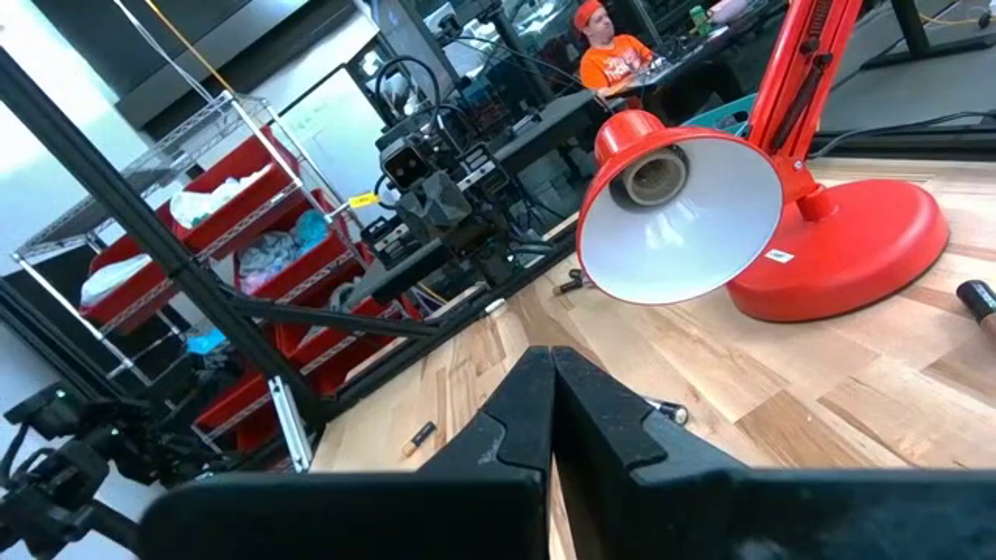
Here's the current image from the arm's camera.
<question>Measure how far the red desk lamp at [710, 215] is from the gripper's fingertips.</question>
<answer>I'd put it at 10.2 inches.</answer>
